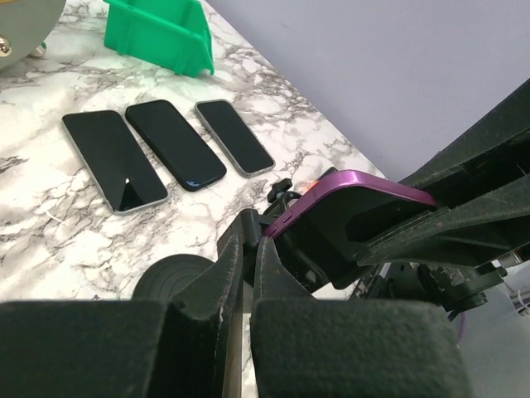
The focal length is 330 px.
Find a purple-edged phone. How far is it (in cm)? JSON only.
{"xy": [352, 205], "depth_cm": 13.3}
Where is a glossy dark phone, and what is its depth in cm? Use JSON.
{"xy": [251, 159], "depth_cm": 50.4}
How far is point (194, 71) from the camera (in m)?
0.555
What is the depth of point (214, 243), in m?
0.398
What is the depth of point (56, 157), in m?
0.358
